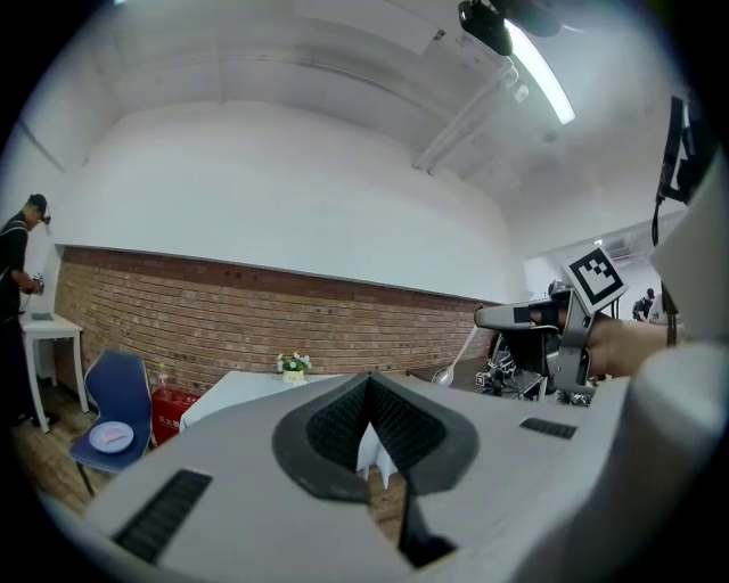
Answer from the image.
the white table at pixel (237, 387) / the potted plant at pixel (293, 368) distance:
32 centimetres
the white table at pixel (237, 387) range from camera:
69 centimetres
